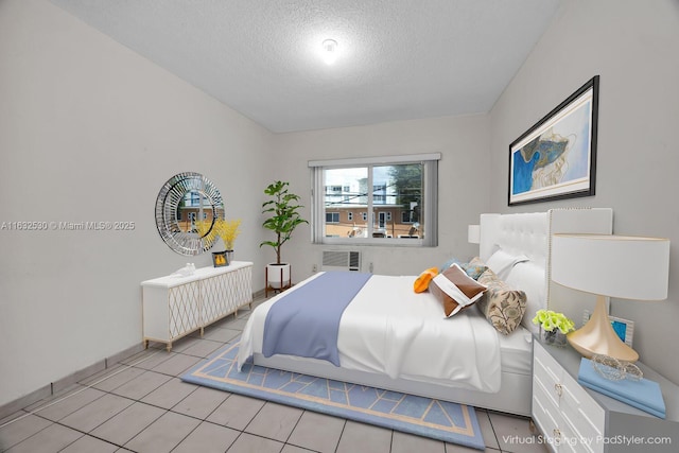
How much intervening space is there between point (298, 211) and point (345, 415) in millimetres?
3361

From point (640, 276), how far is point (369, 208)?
3.54m

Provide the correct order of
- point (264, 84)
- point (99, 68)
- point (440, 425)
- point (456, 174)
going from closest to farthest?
1. point (440, 425)
2. point (99, 68)
3. point (264, 84)
4. point (456, 174)

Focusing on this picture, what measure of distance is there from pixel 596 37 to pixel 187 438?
11.0ft

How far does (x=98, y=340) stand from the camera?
213 cm

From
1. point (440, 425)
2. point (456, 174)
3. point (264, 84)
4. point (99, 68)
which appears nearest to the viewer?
point (440, 425)

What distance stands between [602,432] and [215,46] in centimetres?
340

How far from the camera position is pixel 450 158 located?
12.7ft

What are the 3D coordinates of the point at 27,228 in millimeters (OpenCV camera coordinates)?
(-2125, 14, 1754)

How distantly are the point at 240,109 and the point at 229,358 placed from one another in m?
3.19

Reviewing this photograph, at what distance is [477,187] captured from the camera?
3791 millimetres

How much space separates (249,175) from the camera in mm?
4051

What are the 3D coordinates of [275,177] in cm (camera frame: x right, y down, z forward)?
(-116, -88, 467)

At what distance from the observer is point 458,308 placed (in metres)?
1.81

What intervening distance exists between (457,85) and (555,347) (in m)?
2.78

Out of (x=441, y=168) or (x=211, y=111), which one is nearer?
(x=211, y=111)

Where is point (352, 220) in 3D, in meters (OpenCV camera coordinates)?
(0.23, -0.11, 4.51)

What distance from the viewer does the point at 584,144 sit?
1.63 m

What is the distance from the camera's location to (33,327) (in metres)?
1.78

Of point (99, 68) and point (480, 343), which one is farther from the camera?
point (99, 68)

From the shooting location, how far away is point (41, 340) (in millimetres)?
1820

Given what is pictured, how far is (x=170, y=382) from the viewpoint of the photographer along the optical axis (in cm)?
198

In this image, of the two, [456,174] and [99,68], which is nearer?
[99,68]
